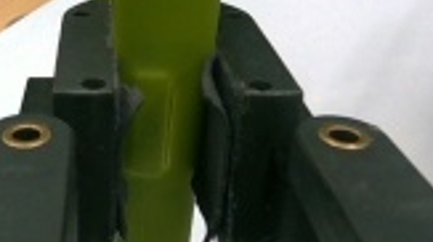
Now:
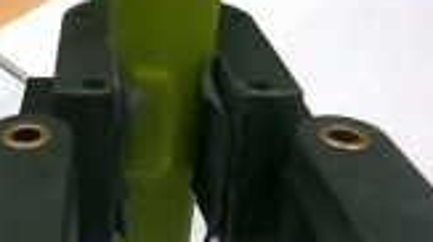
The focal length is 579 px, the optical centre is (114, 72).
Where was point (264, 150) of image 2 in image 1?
on the gripper
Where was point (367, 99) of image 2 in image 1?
hidden
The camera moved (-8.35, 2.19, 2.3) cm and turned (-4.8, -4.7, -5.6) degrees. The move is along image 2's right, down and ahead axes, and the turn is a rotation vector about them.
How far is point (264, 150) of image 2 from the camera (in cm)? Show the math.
In image 1: it moves with the camera, so can't triangulate
Depth by eye ≈ 8.3 cm
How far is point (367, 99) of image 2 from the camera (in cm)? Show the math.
In image 1: hidden, so can't triangulate
Depth by eye ≈ 32.2 cm
